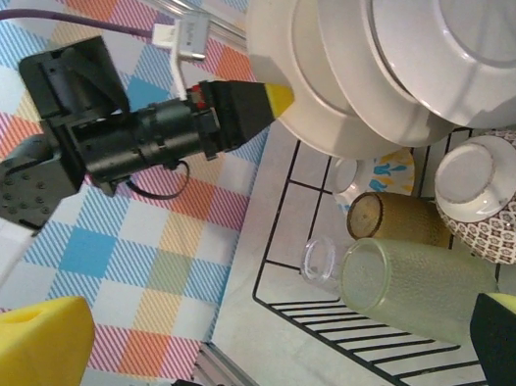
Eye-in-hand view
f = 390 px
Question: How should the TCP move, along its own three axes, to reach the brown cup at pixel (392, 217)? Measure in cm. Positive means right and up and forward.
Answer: 10.4, -12.2, 23.0

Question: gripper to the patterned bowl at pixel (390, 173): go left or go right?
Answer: right

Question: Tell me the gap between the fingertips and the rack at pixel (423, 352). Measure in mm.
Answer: 339

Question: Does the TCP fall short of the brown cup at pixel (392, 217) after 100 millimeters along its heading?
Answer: Yes.

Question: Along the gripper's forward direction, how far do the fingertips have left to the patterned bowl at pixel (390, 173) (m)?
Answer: 0.319

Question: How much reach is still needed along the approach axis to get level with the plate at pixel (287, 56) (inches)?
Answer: 12.0

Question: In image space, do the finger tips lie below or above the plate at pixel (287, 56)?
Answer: Below.

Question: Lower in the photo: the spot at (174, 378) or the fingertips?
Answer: The spot at (174, 378).

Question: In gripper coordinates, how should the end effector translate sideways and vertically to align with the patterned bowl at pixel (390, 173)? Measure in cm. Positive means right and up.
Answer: 12.6, -12.2

